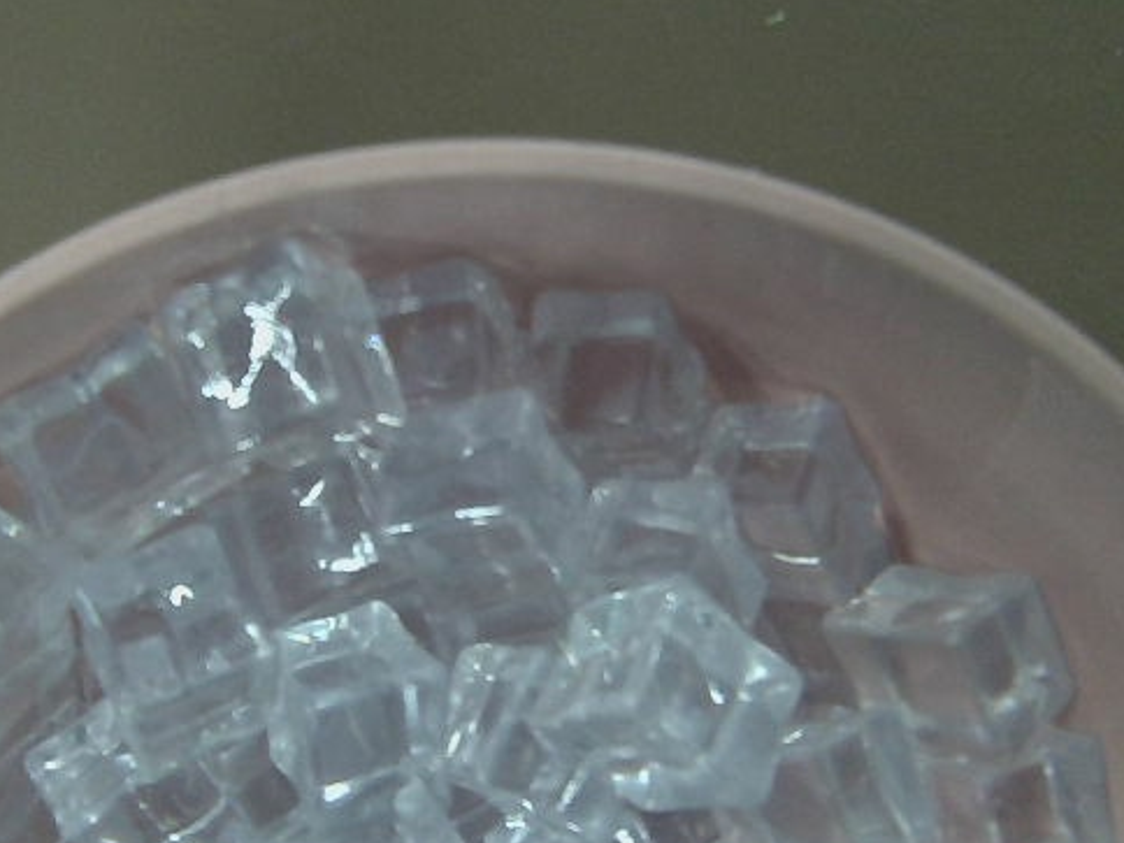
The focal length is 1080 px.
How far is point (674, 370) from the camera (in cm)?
15.3
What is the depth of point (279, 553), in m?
0.145
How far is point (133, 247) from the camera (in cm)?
11.3
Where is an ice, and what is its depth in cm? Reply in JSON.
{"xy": [955, 651], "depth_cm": 15.3}
